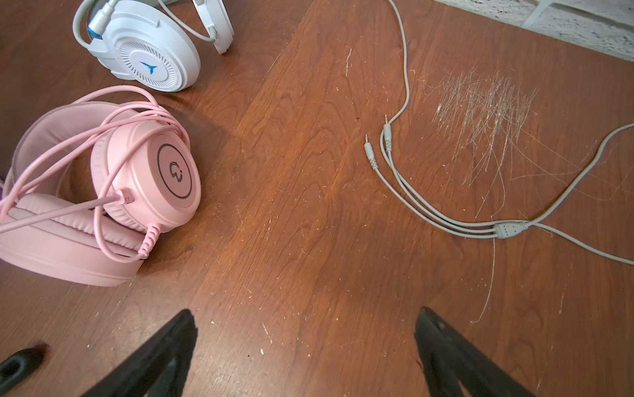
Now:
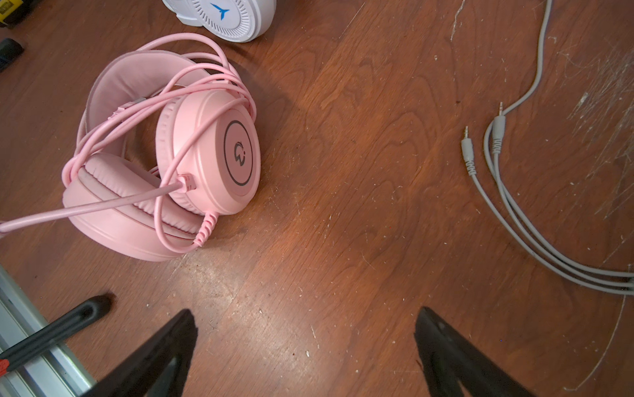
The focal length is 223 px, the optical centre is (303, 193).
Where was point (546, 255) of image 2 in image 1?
[437, 219]
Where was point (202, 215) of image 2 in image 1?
[145, 230]
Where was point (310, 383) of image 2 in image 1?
[267, 380]
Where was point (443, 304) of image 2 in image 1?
[372, 275]
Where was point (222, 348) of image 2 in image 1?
hidden
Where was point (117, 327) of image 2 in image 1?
[50, 380]
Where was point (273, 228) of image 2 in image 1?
[218, 240]
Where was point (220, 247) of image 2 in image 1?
[168, 268]
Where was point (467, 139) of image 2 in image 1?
[367, 143]
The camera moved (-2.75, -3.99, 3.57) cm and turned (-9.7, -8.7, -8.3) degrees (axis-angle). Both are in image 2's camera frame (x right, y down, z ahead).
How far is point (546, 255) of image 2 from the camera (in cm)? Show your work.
In image 1: (437, 219)
Lens distortion: small
With the camera's turn undone = (437, 219) rotated by (9.7, 8.7, 8.3) degrees = (483, 205)
Disparity in x = 483 - 546 = -63 px
Pixels from centre = 483 - 303 = 180 px
Depth = (focal length * move right - pixels from centre * move ahead) / disparity = (223 * (-2.75) - 180 * 3.57) / (-63) = (-613.25 - 642.6) / (-63) = -1255.85 / (-63) = 19.9 cm
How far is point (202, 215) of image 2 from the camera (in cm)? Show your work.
In image 1: (145, 230)
Lens distortion: small
With the camera's turn undone = (145, 230) rotated by (9.7, 8.7, 8.3) degrees = (191, 172)
Disparity in y = 172 - 215 = -43 px
Pixels from centre = 172 - 193 = -21 px
Depth = (focal length * move down - pixels from centre * move ahead) / disparity = (223 * (-3.99) - (-21) * 3.57) / (-43) = (-889.77 - (-74.97)) / (-43) = -814.8 / (-43) = 18.9 cm
